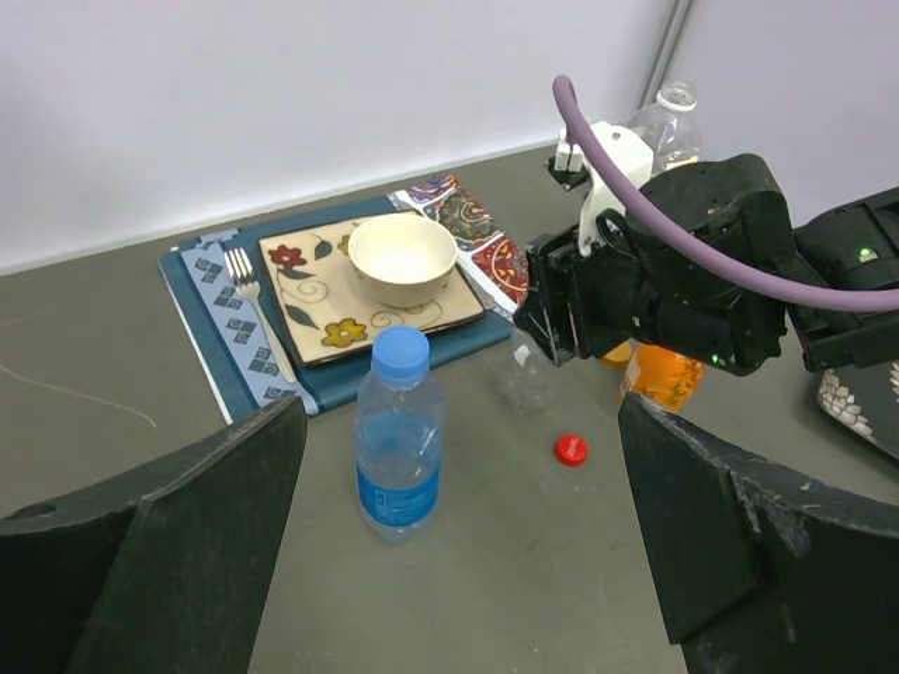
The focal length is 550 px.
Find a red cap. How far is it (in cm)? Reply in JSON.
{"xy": [572, 450], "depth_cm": 51.5}
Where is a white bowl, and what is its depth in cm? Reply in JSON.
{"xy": [403, 253], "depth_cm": 60.9}
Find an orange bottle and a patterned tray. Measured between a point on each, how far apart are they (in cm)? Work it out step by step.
Orange bottle: at (663, 375), depth ≈ 51.1 cm
Patterned tray: at (332, 322), depth ≈ 59.0 cm
Offset in the image plane ≈ 33.1 cm
Depth offset = 59.0 - 51.1 = 7.9 cm
Straight-line distance = √(offset in the image plane² + depth offset²) = √(33.1² + 7.9²) = 34.0 cm
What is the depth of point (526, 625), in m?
0.421
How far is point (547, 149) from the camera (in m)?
0.903
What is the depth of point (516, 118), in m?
0.894
